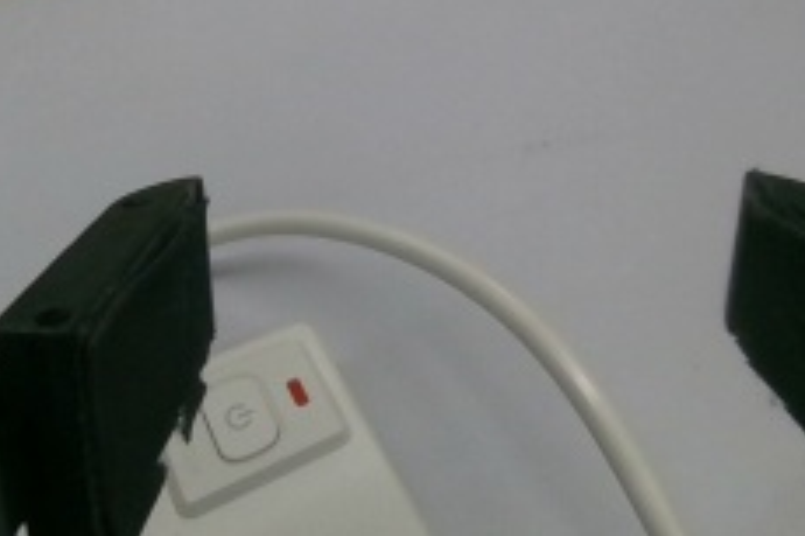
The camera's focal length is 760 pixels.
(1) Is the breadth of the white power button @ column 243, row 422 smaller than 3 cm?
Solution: yes
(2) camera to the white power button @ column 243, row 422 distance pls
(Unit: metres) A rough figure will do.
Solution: 0.16 m
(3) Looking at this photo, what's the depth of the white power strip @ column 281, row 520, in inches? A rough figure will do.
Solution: 6 in
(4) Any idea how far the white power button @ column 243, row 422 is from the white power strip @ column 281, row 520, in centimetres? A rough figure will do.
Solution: 2 cm
